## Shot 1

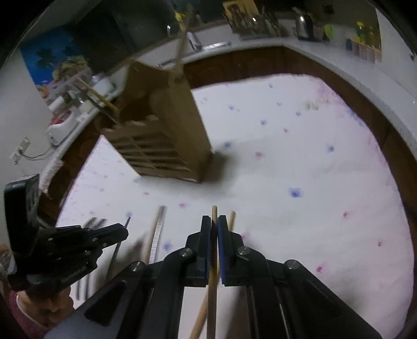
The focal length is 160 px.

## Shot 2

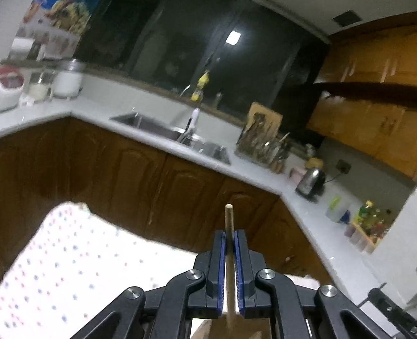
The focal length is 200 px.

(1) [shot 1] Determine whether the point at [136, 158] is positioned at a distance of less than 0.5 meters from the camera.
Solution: Yes.
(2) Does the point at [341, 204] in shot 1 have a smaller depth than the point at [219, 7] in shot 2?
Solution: Yes.
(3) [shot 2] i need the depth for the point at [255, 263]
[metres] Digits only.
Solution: 0.083
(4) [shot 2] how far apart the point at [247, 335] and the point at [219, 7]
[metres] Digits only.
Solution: 2.019
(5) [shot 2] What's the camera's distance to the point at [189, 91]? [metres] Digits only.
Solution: 1.580
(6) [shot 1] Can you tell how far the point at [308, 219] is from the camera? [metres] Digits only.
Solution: 0.148
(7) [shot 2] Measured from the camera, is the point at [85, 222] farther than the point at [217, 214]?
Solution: No.
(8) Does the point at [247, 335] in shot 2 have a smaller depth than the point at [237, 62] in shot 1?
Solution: Yes.
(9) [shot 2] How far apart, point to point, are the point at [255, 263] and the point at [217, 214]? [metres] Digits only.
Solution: 0.944
